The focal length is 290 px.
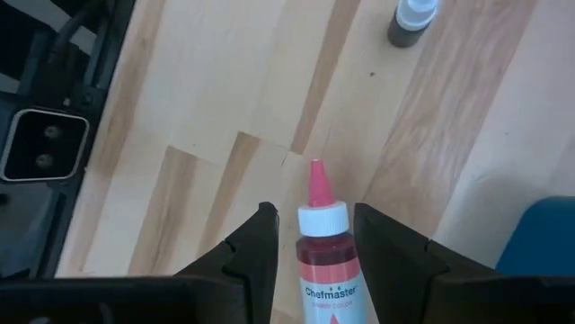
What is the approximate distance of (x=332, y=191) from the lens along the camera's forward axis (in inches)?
7.05

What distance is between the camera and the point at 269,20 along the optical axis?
179 mm

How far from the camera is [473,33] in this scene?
16.2 centimetres

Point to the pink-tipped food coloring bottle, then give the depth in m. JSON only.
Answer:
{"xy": [325, 256], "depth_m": 0.135}

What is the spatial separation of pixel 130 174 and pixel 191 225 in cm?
5.6

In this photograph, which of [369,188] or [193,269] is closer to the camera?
[193,269]

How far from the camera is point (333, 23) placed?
6.83 inches

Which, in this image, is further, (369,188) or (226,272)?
(369,188)

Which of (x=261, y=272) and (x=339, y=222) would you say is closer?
(x=261, y=272)

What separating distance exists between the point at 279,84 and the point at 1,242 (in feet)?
0.800

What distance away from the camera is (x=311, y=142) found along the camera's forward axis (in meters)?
0.179

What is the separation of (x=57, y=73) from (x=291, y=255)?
0.589ft

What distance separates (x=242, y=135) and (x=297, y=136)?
0.036 metres

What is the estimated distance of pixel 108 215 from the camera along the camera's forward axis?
0.204 meters

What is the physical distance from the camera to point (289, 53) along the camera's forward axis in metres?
0.178

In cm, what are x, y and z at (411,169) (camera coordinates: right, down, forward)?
(7.3, 0.4, 17.1)

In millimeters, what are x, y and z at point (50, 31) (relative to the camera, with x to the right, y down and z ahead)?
(-138, -77, 167)

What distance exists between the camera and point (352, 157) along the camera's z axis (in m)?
0.176
